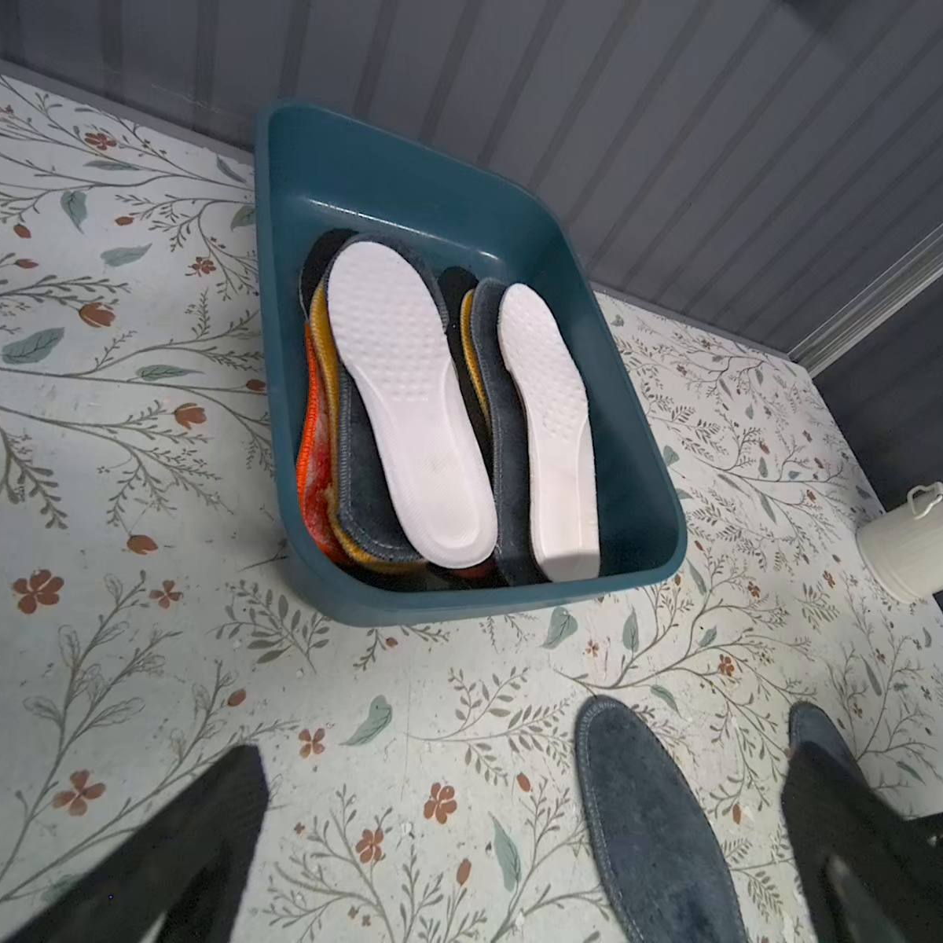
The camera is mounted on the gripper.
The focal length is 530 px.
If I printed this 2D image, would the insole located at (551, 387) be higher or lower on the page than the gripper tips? The insole located at (551, 387) is higher in the 2D image.
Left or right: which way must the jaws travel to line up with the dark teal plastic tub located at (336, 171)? Left!
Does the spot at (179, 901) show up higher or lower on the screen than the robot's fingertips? In the image, the spot at (179, 901) appears lower than the robot's fingertips.
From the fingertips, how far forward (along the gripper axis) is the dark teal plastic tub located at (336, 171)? About 39.8 centimetres.
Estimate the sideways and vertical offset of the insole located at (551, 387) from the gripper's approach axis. Aligning the claw with the insole located at (551, 387) in the tool frame takes 2.1 centimetres to the right and 3.3 centimetres down.
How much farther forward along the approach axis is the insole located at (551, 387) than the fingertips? I'd say 30.0 centimetres.
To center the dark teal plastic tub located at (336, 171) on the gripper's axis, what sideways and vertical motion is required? Move the gripper 14.2 centimetres to the left and 9.7 centimetres up.
